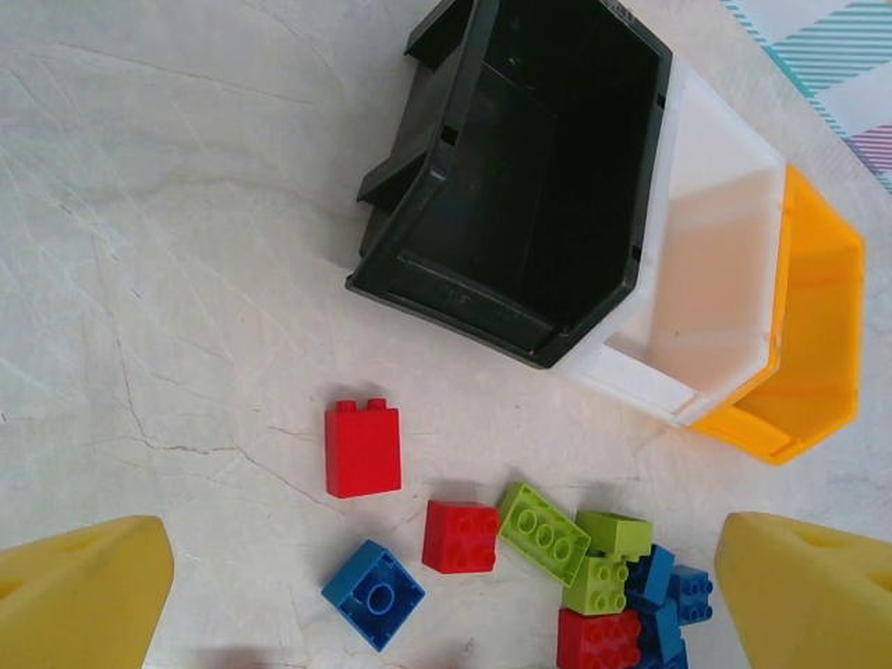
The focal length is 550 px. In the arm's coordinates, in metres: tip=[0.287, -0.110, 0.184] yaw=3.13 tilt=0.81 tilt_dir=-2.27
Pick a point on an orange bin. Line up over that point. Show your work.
Orange bin: at (788, 410)
Spot straight below the gripper: (218, 466)
Error right in the picture ≈ 0.394 m
Error up in the picture ≈ 0.023 m
Picture right, in the arm's axes = (cos(yaw), sin(yaw)) = (cos(3.13), sin(3.13)) = (-1.000, 0.012)
Picture up, in the arm's axes = (-sin(yaw), cos(yaw)) = (-0.012, -1.000)
Move = error right × picture right + error up × picture up = 0.394 × (-1.000, 0.012) + 0.023 × (-0.012, -1.000) = (-0.394, -0.018) m
Goal = tip + move = (0.287, -0.110) + (-0.394, -0.018) = (-0.107, -0.128) m
Distance to move = √((-0.394)² + (-0.018)²) = 0.394 m
Lined up already (within 0.02 m)? 0.394 ≥ 0.02, so no
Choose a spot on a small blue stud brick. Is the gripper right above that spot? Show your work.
Small blue stud brick: at (372, 591)
Spot straight below the gripper: (218, 466)
Error right in the picture ≈ 0.065 m
Error up in the picture ≈ -0.057 m
Picture right, in the arm's axes = (cos(yaw), sin(yaw)) = (cos(3.13), sin(3.13)) = (-1.000, 0.012)
Picture up, in the arm's axes = (-sin(yaw), cos(yaw)) = (-0.012, -1.000)
Move = error right × picture right + error up × picture up = 0.065 × (-1.000, 0.012) + (-0.057) × (-0.012, -1.000) = (-0.064, 0.058) m
Goal = tip + move = (0.287, -0.110) + (-0.064, 0.058) = (0.223, -0.052) m
Distance to move = √((-0.064)² + 0.058²) = 0.086 m
Lined up (within 0.02 m)? 0.086 ≥ 0.02, so no
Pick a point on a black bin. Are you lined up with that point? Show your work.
Black bin: at (509, 194)
Spot straight below the gripper: (218, 466)
Error right in the picture ≈ 0.153 m
Error up in the picture ≈ 0.151 m
Picture right, in the arm's axes = (cos(yaw), sin(yaw)) = (cos(3.13), sin(3.13)) = (-1.000, 0.012)
Picture up, in the arm's axes = (-sin(yaw), cos(yaw)) = (-0.012, -1.000)
Move = error right × picture right + error up × picture up = 0.153 × (-1.000, 0.012) + 0.151 × (-0.012, -1.000) = (-0.155, -0.149) m
Goal = tip + move = (0.287, -0.110) + (-0.155, -0.149) = (0.132, -0.259) m
Distance to move = √((-0.155)² + (-0.149)²) = 0.215 m
Lined up (within 0.02 m)? 0.215 ≥ 0.02, so no
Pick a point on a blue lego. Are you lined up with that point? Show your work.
Blue lego: at (689, 584)
Spot straight below the gripper: (218, 466)
Error right in the picture ≈ 0.292 m
Error up in the picture ≈ -0.091 m
Picture right, in the arm's axes = (cos(yaw), sin(yaw)) = (cos(3.13), sin(3.13)) = (-1.000, 0.012)
Picture up, in the arm's axes = (-sin(yaw), cos(yaw)) = (-0.012, -1.000)
Move = error right × picture right + error up × picture up = 0.292 × (-1.000, 0.012) + (-0.091) × (-0.012, -1.000) = (-0.291, 0.095) m
Goal = tip + move = (0.287, -0.110) + (-0.291, 0.095) = (-0.004, -0.015) m
Distance to move = √((-0.291)² + 0.095²) = 0.306 m
Lined up (within 0.02 m)? 0.306 ≥ 0.02, so no
